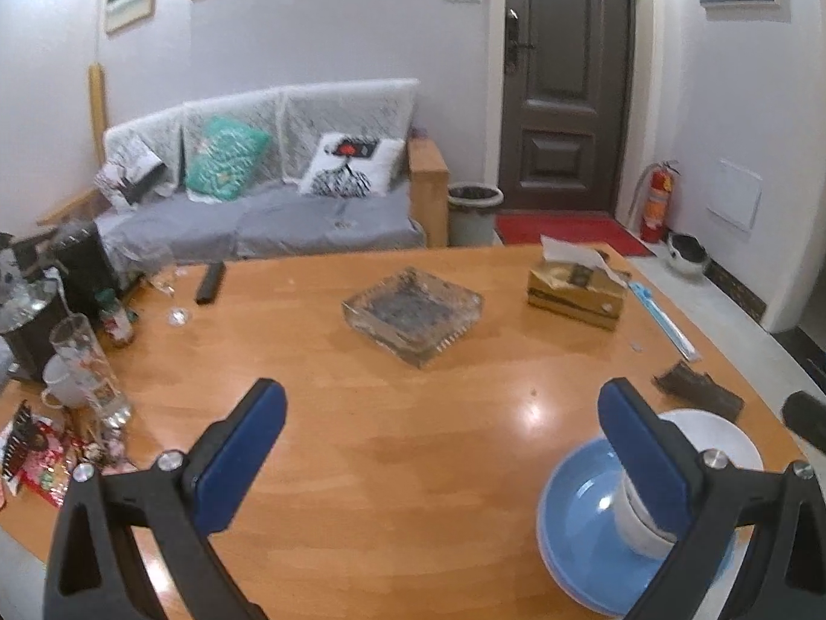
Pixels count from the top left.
- Which side of the image, right or left, is nearer to the tissue box at (583, 293)?
- Right.
- With the least rotation, the arm should get the blue plate at (587, 557) off the edge of the image. Should the camera yaw right or left?
- Left.
- If the photo were mistakenly rotated 180 degrees and then flipped left-to-right, which side of centre would the tissue box at (583, 293) be on, left or right?
- Right.
- If the image were rotated by two quarter turns, would the blue plate at (587, 557) sit on the left or right?
- Left.
